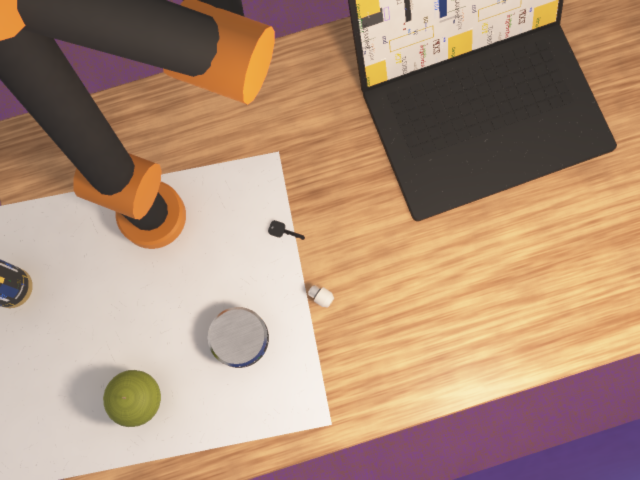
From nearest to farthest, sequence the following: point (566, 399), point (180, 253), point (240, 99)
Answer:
point (240, 99), point (180, 253), point (566, 399)

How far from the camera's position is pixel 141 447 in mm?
1087

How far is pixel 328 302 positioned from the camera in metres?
1.103

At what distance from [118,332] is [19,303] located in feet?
0.499

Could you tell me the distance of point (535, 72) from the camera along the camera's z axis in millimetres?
1181

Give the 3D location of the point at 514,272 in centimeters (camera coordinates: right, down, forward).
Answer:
(28.6, 4.8, 112.7)

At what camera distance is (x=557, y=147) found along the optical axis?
1.154 m

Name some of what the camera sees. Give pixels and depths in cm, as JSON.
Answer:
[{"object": "key", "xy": [282, 230], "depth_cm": 114.6}, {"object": "can", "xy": [238, 337], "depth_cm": 108.2}]

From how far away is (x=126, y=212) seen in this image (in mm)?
953

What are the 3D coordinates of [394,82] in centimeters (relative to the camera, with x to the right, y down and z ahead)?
(11.5, -24.4, 118.4)

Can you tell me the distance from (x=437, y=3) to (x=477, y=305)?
437mm

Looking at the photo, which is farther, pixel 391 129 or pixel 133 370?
pixel 391 129

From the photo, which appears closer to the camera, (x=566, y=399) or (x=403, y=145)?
(x=403, y=145)

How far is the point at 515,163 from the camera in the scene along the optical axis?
1.151m

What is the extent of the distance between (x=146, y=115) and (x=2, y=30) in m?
0.644

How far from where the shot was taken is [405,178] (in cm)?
115.0

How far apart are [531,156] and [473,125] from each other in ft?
0.323

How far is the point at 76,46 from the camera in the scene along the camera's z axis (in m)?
1.906
